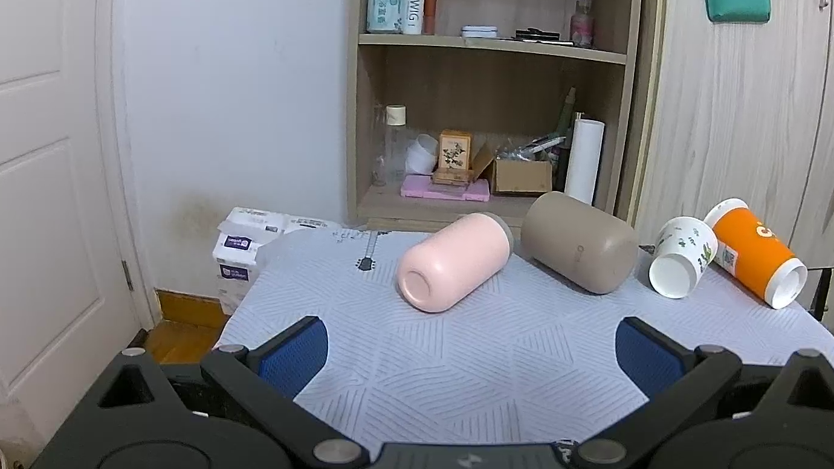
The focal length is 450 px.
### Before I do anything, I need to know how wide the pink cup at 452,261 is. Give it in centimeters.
Approximately 6 cm.

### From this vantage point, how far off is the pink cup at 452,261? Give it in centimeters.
Approximately 37 cm.

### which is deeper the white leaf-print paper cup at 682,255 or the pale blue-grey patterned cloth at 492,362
The white leaf-print paper cup.

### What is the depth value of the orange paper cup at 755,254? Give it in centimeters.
Approximately 43 cm.

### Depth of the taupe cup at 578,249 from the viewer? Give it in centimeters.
Approximately 41 cm.

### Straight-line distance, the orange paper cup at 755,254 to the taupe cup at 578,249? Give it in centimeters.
Approximately 22 cm.

